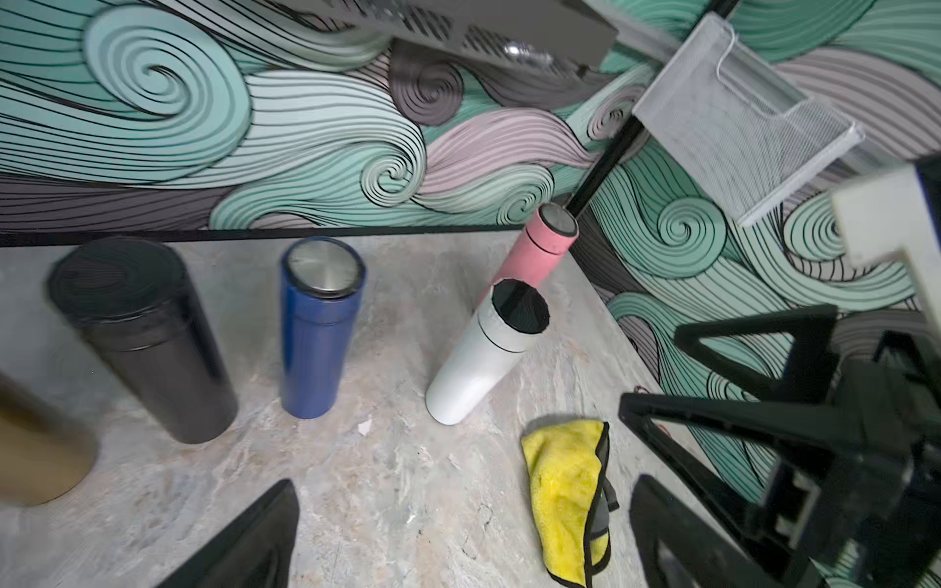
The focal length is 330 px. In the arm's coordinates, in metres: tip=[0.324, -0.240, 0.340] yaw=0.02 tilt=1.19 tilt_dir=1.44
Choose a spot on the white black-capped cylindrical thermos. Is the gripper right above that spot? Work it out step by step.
White black-capped cylindrical thermos: pixel (473, 372)
Going straight down, the gripper lands at: (351, 564)
Error right in the picture ≈ 0.083 m
Error up in the picture ≈ 0.148 m
Picture right, in the arm's axes = (cos(yaw), sin(yaw)) = (cos(0.02), sin(0.02)) = (1.000, 0.020)
Picture up, in the arm's axes = (-sin(yaw), cos(yaw)) = (-0.020, 1.000)
Move = error right × picture right + error up × picture up = 0.083 × (1.000, 0.020) + 0.148 × (-0.020, 1.000) = (0.080, 0.150) m
Target = tip + move = (0.324, -0.240) + (0.080, 0.150) = (0.404, -0.090) m
Length of the move = √(0.080² + 0.150²) = 0.170 m
Lined up (within 0.02 m)? 0.170 ≥ 0.02, so no
